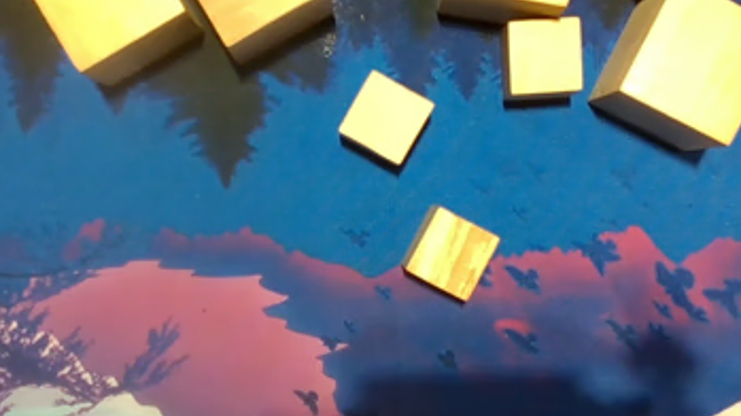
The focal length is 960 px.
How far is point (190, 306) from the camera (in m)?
0.426
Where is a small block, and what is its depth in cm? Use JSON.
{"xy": [451, 251], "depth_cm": 39.7}
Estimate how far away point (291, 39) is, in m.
0.423
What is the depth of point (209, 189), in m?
0.425
